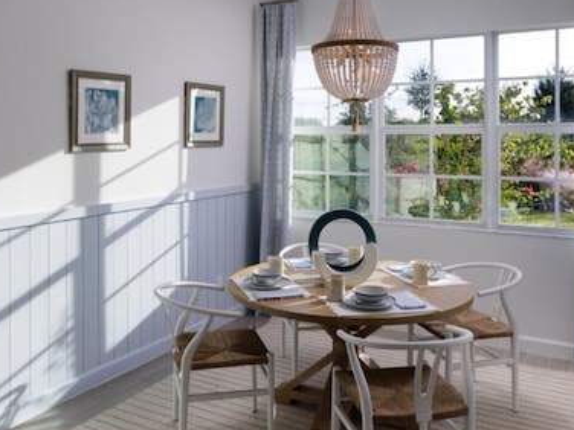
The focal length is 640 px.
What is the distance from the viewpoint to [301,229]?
5319 mm

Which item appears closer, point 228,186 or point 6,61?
point 6,61

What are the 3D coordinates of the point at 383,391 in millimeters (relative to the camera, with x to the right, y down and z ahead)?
(385, 701, 2549)

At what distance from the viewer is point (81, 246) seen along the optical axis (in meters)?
3.65

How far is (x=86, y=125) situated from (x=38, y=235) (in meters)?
0.70

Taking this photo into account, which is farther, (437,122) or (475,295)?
(437,122)

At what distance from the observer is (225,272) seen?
16.7ft

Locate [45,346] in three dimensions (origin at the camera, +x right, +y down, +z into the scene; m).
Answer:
(-1.31, 0.72, 3.43)

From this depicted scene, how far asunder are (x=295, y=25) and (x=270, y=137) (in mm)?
916

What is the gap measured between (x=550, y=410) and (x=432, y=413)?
4.83 ft

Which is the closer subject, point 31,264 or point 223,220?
point 31,264

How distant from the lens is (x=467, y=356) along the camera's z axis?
8.23 ft

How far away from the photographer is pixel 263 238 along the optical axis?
17.2 ft

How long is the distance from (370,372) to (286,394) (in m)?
0.88

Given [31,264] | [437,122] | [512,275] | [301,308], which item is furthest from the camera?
[437,122]

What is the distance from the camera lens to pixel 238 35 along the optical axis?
16.8 ft

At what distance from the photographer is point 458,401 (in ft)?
8.04

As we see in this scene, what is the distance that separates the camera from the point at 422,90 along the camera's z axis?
481cm

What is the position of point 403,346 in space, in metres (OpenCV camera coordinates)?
(0.41, 0.46, 2.23)

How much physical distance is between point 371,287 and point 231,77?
8.82ft

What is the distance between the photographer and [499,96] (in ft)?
14.9

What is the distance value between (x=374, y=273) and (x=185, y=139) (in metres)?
1.78

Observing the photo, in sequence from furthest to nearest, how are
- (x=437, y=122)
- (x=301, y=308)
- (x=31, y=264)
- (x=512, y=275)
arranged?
(x=437, y=122) → (x=512, y=275) → (x=31, y=264) → (x=301, y=308)
